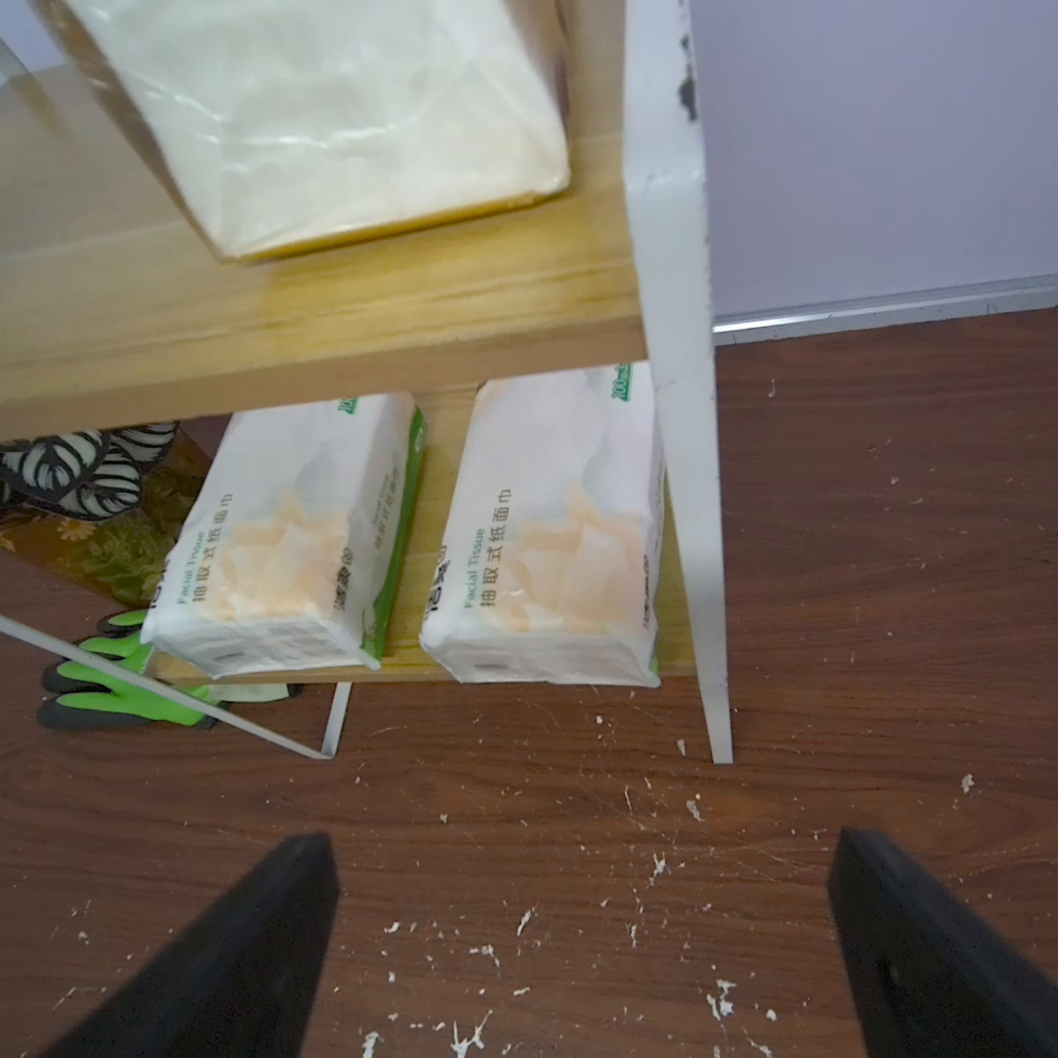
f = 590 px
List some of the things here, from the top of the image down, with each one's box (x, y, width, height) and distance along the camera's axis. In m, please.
1. white facial tissue pack: [34, 0, 536, 258], 0.120 m
2. white facial tissue pack: [421, 363, 242, 324], 0.227 m
3. white facial tissue pack: [142, 393, 283, 285], 0.256 m
4. green black glove: [37, 609, 180, 120], 0.494 m

